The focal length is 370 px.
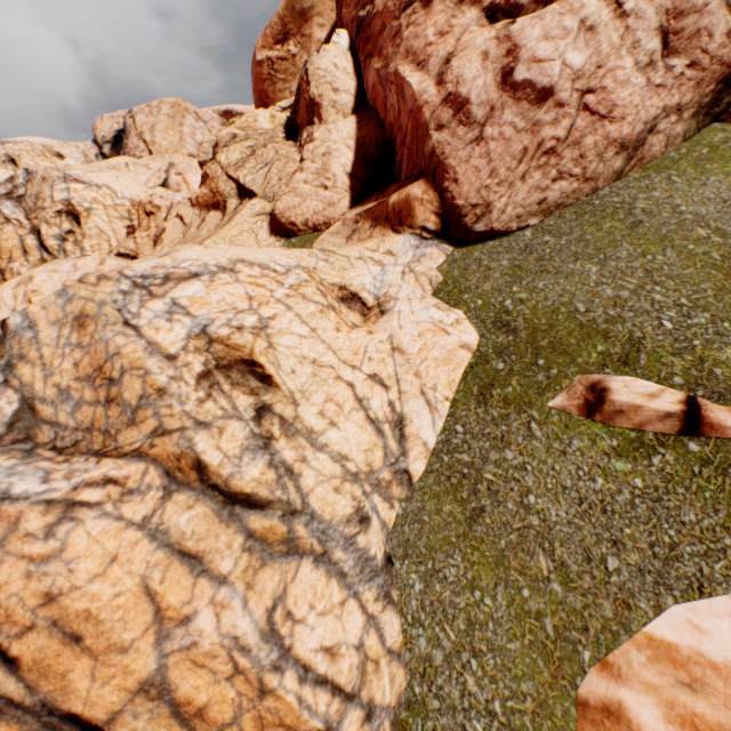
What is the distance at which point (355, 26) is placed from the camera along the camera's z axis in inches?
321

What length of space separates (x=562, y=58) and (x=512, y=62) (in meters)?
0.59

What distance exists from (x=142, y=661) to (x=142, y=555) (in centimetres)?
67

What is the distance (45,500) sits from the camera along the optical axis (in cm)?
243

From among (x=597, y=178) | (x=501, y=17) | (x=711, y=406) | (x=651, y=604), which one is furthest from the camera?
(x=501, y=17)

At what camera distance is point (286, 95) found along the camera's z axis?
33.2 feet

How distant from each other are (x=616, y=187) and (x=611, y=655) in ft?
16.0

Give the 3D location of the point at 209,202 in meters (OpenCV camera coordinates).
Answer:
(-3.58, -3.74, 8.39)

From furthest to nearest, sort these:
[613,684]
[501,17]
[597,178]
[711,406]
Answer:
[501,17]
[597,178]
[711,406]
[613,684]

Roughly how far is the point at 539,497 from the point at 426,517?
3.30ft

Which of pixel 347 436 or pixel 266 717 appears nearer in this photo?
pixel 266 717

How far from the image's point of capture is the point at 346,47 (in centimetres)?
805

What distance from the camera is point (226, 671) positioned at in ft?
8.04

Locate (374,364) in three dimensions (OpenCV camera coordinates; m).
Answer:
(0.09, -0.01, 3.93)

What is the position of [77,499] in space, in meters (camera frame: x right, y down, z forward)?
(-1.94, 0.90, 2.45)

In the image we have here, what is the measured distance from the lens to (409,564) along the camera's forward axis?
326 cm

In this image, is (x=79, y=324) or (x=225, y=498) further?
(x=79, y=324)

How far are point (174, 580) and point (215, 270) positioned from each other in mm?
2597

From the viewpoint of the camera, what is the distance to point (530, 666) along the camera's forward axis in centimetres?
262

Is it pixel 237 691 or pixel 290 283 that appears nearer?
pixel 237 691

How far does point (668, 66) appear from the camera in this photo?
4.46 m

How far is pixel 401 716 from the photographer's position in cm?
272

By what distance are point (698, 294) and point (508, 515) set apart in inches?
107
